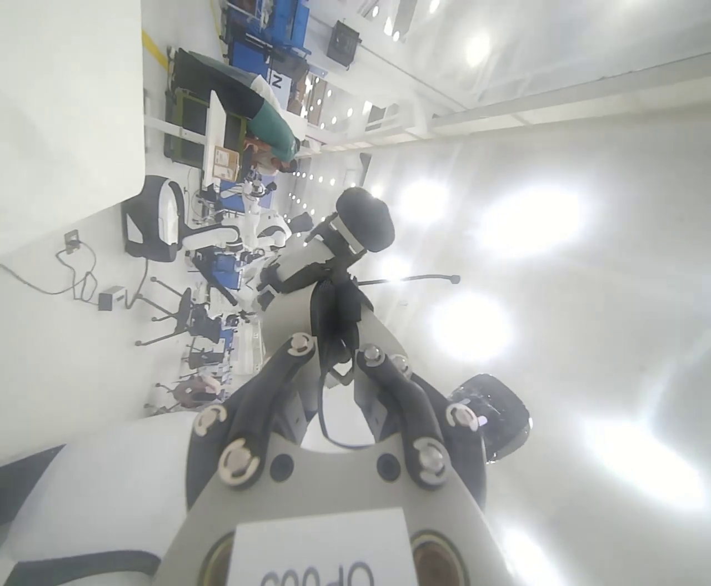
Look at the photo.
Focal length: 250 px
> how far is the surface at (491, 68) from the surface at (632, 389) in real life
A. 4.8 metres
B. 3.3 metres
B
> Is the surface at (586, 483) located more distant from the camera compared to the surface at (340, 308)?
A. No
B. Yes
B
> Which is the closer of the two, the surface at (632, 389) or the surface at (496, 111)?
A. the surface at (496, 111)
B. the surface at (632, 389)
B
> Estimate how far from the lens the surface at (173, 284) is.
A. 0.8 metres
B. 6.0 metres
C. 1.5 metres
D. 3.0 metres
D
